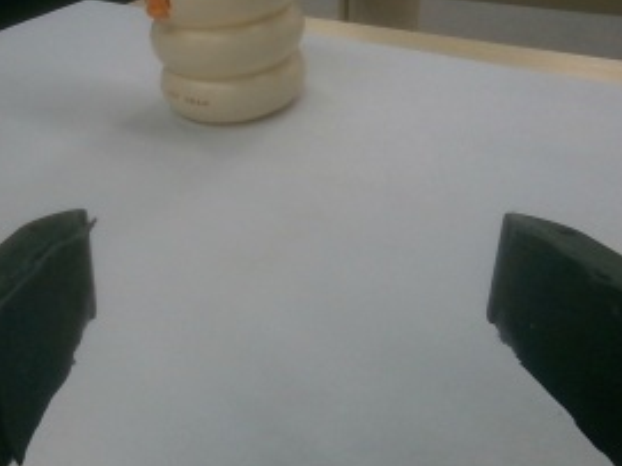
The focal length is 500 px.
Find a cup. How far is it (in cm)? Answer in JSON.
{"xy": [226, 30], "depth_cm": 29.7}
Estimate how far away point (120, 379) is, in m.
0.189
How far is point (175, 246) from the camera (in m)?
0.246
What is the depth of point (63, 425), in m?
0.176
